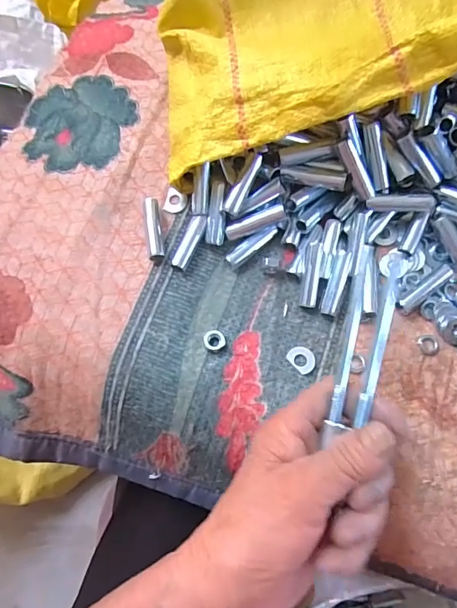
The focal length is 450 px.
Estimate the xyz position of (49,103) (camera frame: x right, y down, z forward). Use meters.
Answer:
(-0.141, -0.158, 0.350)

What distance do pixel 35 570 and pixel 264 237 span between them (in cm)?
67.5

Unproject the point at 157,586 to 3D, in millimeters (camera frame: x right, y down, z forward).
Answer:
(-33, 131, 207)

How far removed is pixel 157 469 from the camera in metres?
0.315

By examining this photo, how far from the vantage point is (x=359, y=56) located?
10.12 inches

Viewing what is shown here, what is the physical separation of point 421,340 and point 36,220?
273 millimetres

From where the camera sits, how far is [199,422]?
0.926 feet

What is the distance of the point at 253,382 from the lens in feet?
0.923

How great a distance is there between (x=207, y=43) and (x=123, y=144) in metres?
0.090

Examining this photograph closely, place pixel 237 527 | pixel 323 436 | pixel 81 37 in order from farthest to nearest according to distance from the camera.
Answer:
pixel 81 37 > pixel 323 436 > pixel 237 527

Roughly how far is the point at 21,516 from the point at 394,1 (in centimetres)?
80.9

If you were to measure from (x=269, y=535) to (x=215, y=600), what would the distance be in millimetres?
38

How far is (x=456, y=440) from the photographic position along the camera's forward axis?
10.79 inches

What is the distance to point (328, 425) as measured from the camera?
0.780ft

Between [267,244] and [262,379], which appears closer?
[262,379]

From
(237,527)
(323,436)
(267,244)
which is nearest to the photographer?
(237,527)

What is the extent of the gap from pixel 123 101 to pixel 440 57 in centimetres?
21.6

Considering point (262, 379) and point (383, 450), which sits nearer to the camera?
point (383, 450)

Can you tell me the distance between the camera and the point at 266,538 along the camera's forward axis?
0.196m

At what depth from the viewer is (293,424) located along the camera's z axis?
23.1cm

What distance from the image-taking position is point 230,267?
30.5cm

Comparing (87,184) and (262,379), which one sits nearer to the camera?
(262,379)

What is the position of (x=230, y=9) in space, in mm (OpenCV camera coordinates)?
(1, -198, 299)
